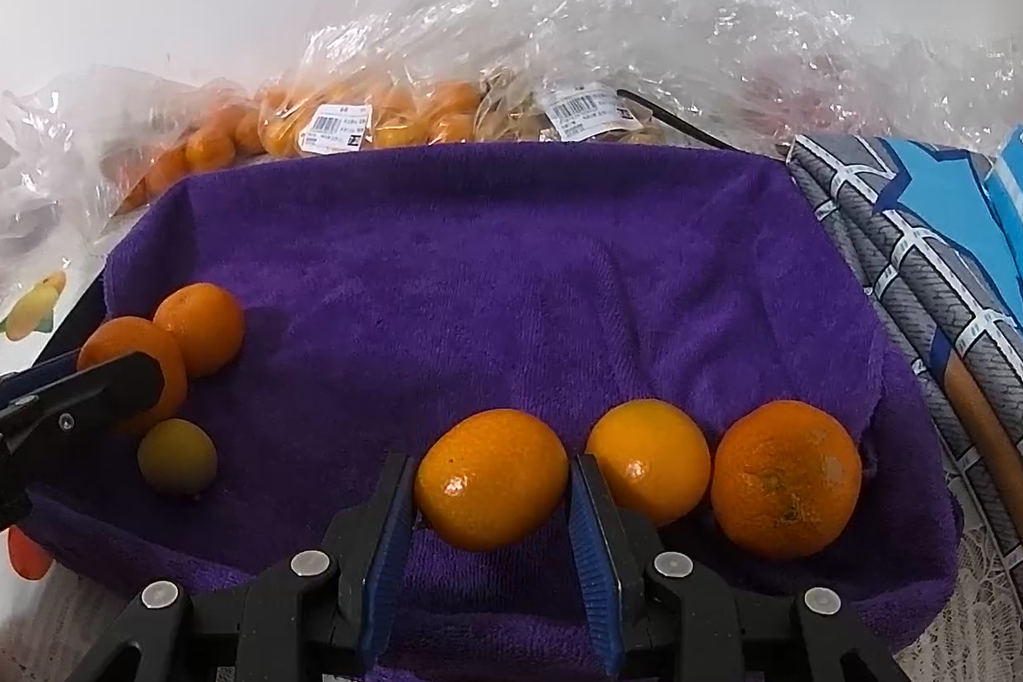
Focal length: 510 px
How broad is the smaller orange near (491, 479)?
About 3 centimetres.
Say the depth of the smaller orange near (491, 479).
The depth is 10 centimetres.
